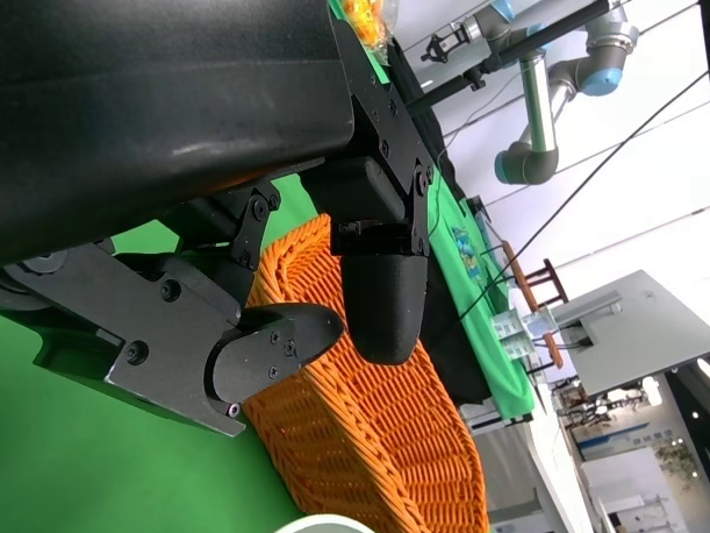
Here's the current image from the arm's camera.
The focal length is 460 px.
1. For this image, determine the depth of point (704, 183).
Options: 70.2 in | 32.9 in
70.2 in
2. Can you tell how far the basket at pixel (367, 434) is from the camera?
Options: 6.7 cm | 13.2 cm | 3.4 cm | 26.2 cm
26.2 cm
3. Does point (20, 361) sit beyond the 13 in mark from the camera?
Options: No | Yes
No
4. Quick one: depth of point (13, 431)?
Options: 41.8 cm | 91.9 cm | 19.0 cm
19.0 cm
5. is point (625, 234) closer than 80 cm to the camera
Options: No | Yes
No
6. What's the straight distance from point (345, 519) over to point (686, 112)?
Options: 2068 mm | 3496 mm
2068 mm
